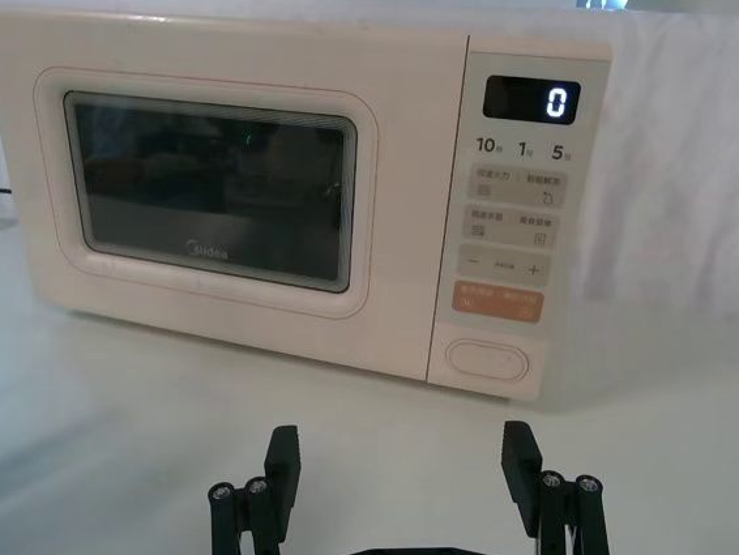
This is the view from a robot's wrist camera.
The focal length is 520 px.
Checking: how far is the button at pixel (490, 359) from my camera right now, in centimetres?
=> Approx. 36.2 centimeters
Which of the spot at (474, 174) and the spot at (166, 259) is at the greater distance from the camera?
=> The spot at (166, 259)
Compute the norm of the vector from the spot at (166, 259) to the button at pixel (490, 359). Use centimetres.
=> Approx. 25.9 centimeters
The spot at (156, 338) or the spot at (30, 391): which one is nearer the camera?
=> The spot at (30, 391)
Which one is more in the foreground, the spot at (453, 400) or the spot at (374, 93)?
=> The spot at (374, 93)
